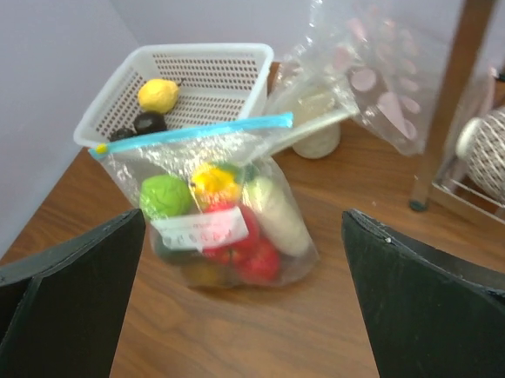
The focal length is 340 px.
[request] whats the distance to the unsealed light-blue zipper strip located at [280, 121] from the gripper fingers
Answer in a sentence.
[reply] The unsealed light-blue zipper strip located at [280, 121] is located 245 millimeters from the end effector's fingertips.
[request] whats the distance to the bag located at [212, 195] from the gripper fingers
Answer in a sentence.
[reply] The bag located at [212, 195] is located 264 millimeters from the end effector's fingertips.
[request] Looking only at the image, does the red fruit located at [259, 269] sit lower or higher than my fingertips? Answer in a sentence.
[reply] In the image, the red fruit located at [259, 269] appears lower than the fingertips.
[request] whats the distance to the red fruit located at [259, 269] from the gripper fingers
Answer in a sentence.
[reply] The red fruit located at [259, 269] is located 303 millimeters from the end effector's fingertips.
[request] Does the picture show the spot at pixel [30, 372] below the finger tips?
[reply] Yes.
